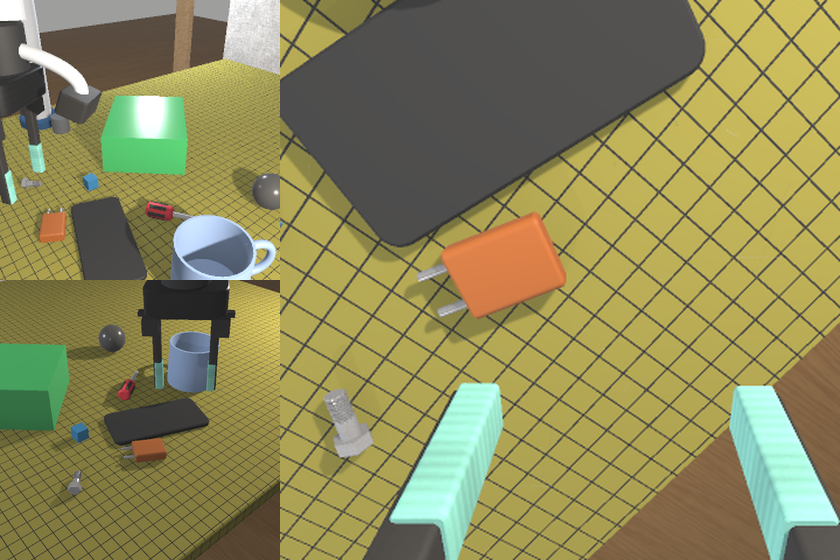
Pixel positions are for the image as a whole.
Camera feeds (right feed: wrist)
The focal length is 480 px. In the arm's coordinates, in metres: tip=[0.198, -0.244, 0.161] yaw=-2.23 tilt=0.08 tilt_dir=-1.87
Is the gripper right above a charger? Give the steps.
Charger: at (501, 266)
Where the gripper would land: (599, 254)
Error right in the image ~ -0.044 m
Error up in the image ~ -0.001 m
Image right, in the arm's axes = (cos(yaw), sin(yaw)) = (cos(-2.23), sin(-2.23)) = (-0.612, -0.790)
Image up, in the arm's axes = (-sin(yaw), cos(yaw)) = (0.790, -0.612)
Move = error right * image right + error up * image up = -0.044 * (-0.612, -0.790) + (-0.001) * (0.790, -0.612) = (0.026, 0.035) m
New position = tip + move = (0.198, -0.244) + (0.026, 0.035) = (0.224, -0.209) m
Length of the move = sqrt(0.026**2 + 0.035**2) = 0.044 m
Lined up (within 0.02 m)? 0.044 >= 0.02, so no
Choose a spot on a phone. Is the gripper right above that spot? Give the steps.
Phone: at (475, 97)
Where the gripper would land: (599, 254)
Error right in the image ~ -0.050 m
Error up in the image ~ 0.068 m
Image right, in the arm's axes = (cos(yaw), sin(yaw)) = (cos(-2.23), sin(-2.23)) = (-0.612, -0.790)
Image up, in the arm's axes = (-sin(yaw), cos(yaw)) = (0.790, -0.612)
Move = error right * image right + error up * image up = -0.050 * (-0.612, -0.790) + 0.068 * (0.790, -0.612) = (0.084, -0.002) m
New position = tip + move = (0.198, -0.244) + (0.084, -0.002) = (0.282, -0.246) m
Length of the move = sqrt(0.084**2 + (-0.002)**2) = 0.084 m
Lined up (within 0.02 m)? 0.084 >= 0.02, so no
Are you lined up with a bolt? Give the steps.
Bolt: at (347, 425)
Where the gripper would land: (599, 254)
Error right in the image ~ -0.125 m
Error up in the image ~ -0.083 m
Image right, in the arm's axes = (cos(yaw), sin(yaw)) = (cos(-2.23), sin(-2.23)) = (-0.612, -0.790)
Image up, in the arm's axes = (-sin(yaw), cos(yaw)) = (0.790, -0.612)
Move = error right * image right + error up * image up = -0.125 * (-0.612, -0.790) + (-0.083) * (0.790, -0.612) = (0.011, 0.150) m
New position = tip + move = (0.198, -0.244) + (0.011, 0.150) = (0.209, -0.094) m
Length of the move = sqrt(0.011**2 + 0.150**2) = 0.150 m
Lined up (within 0.02 m)? 0.150 >= 0.02, so no
